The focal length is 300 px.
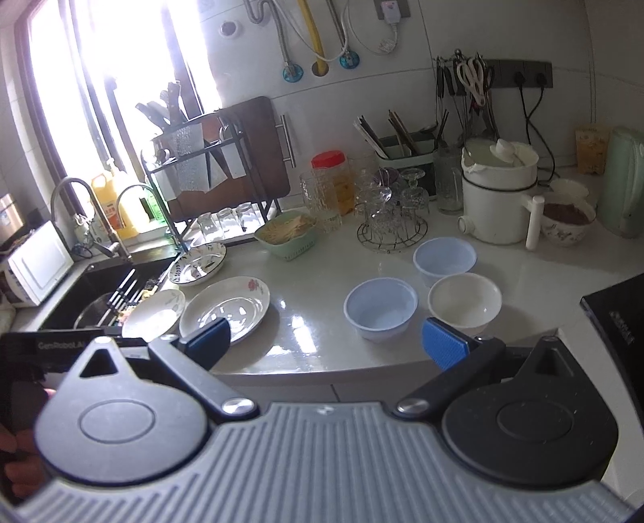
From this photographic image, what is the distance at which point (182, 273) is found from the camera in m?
0.770

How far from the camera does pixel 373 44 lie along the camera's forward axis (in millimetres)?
649

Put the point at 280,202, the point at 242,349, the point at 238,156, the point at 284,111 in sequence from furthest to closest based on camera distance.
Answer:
the point at 280,202 > the point at 284,111 > the point at 238,156 > the point at 242,349

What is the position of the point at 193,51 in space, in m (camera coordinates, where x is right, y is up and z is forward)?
(-0.411, 0.612, 0.714)

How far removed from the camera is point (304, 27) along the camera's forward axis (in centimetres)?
61.2

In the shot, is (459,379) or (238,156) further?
(238,156)

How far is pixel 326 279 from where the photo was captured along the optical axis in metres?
0.615

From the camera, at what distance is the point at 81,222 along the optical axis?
108.5 centimetres

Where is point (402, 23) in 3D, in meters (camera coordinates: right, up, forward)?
(0.204, 0.597, 0.612)

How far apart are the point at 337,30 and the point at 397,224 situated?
1.732 ft

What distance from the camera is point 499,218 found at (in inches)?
20.79

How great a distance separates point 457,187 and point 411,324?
0.350 meters

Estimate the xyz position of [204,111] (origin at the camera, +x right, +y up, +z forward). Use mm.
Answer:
(-376, 422, 804)

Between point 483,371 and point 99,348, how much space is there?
0.365 feet

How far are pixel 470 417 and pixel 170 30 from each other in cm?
109.7

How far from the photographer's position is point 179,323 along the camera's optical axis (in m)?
0.570

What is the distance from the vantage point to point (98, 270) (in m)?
1.002

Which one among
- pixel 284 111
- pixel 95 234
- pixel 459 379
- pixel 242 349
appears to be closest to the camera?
pixel 459 379

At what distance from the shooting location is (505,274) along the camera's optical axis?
492 millimetres

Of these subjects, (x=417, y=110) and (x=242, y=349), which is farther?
(x=417, y=110)

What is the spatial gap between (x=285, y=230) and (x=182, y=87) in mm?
597

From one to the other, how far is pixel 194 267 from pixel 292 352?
0.460 metres

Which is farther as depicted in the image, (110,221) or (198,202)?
(110,221)
